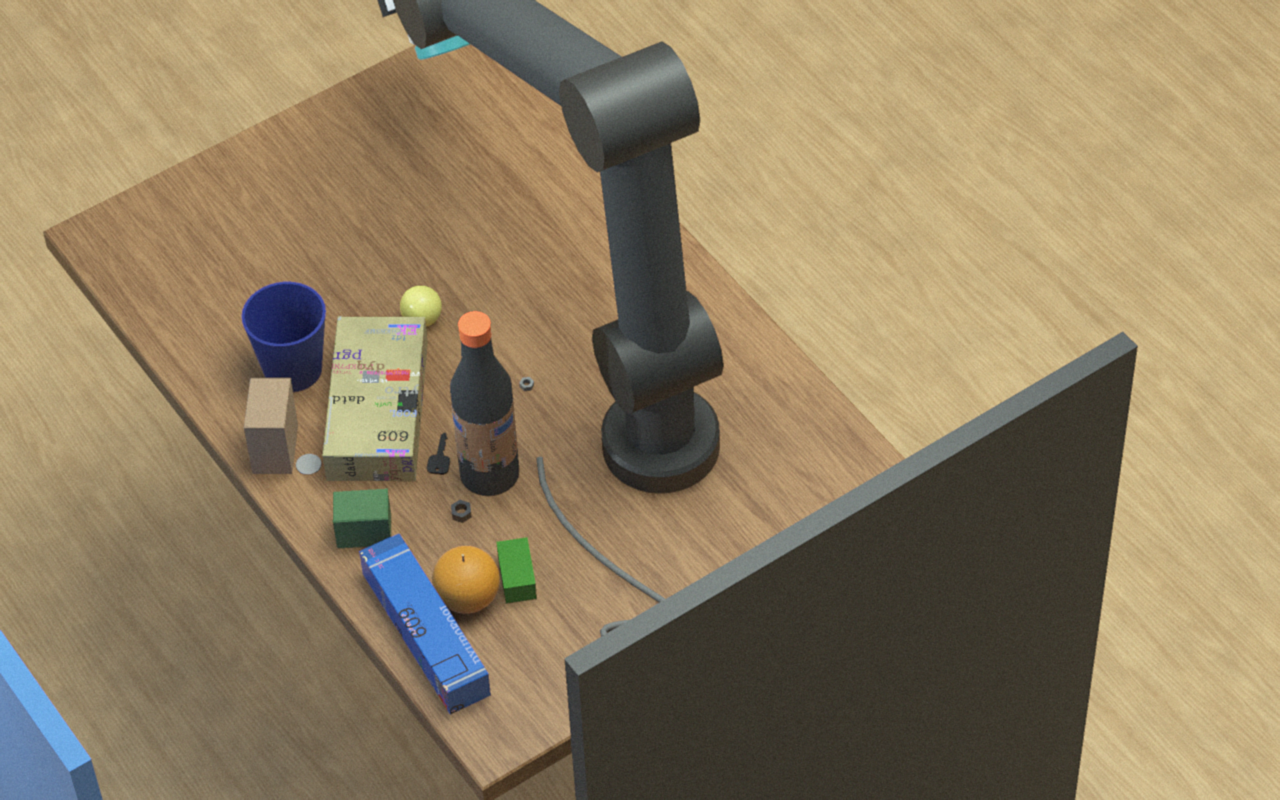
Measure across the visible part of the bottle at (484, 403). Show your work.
True size ~ 5.8 cm
Edge pixels: (452, 406), (512, 401)
Apparent size = sqrt((512 - 452)**2 + (406 - 401)**2) = 60 px
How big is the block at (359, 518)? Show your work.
True size ~ 5.6 cm
Edge pixels: (333, 520), (391, 516)
Apparent size = sqrt((391 - 333)**2 + (520 - 516)**2) = 58 px
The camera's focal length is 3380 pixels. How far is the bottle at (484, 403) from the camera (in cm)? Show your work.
Distance from the camera = focal length * true size / apparent size = 3380 * 5.8 / 60 = 326.7 cm
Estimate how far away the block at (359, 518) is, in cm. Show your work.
Distance from the camera = focal length * true size / apparent size = 3380 * 5.6 / 58 = 326.3 cm
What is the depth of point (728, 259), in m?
4.392
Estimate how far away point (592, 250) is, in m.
3.545
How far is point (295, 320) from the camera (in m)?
3.443
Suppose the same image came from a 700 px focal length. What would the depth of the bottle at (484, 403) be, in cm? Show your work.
Distance from the camera = focal length * true size / apparent size = 700 * 5.8 / 60 = 67.7 cm
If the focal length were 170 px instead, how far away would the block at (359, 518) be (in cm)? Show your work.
Distance from the camera = focal length * true size / apparent size = 170 * 5.6 / 58 = 16.4 cm
